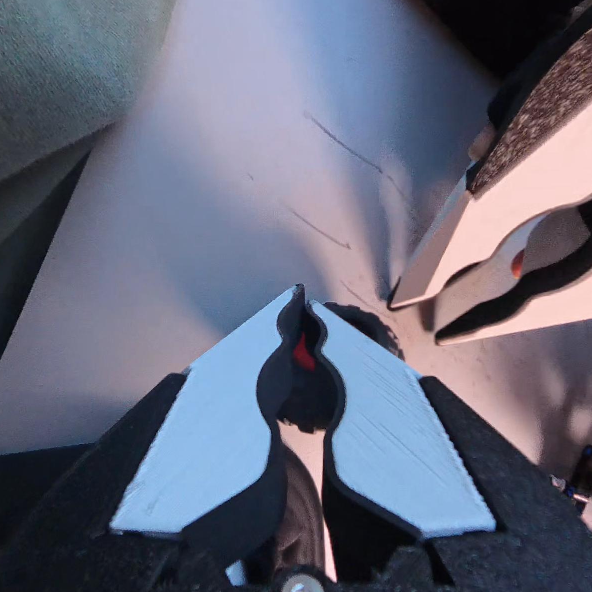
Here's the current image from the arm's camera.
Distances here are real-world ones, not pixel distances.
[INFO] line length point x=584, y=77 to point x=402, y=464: 4 in
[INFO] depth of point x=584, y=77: 4 in
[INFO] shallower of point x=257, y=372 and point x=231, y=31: point x=257, y=372
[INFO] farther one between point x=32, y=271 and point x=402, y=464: point x=32, y=271
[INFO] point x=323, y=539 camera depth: 7 in
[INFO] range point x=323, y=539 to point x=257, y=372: 5 in
